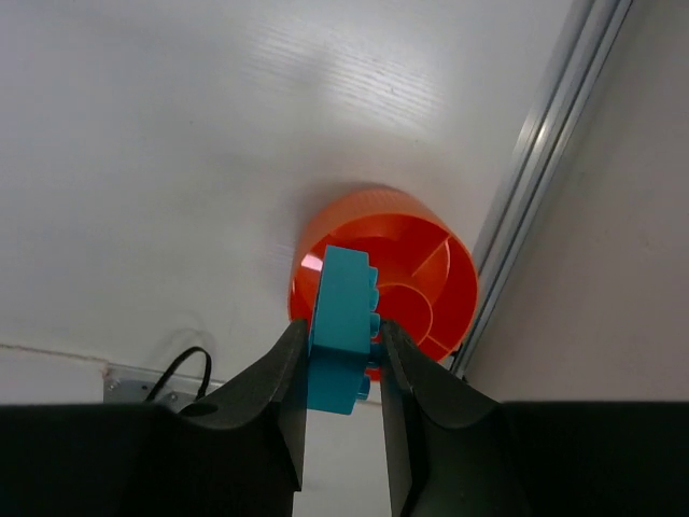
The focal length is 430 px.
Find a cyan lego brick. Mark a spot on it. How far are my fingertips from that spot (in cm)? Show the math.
Where the fingertips would meet: at (344, 325), depth ~ 14.9 cm
Cyan lego brick: at (346, 323), depth ~ 14.1 cm
Forward = object depth - fingertip depth = 14.1 - 14.9 = -0.8 cm
Right of the fingertips ~ 0.1 cm
Down from the fingertips ~ -0.2 cm
Distance = sqrt(forward**2 + right**2 + down**2) = sqrt((-0.8)**2 + 0.1**2 + (-0.2)**2) = 0.8 cm
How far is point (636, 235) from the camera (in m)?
0.316
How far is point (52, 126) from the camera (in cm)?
34.0
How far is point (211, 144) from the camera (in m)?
0.357
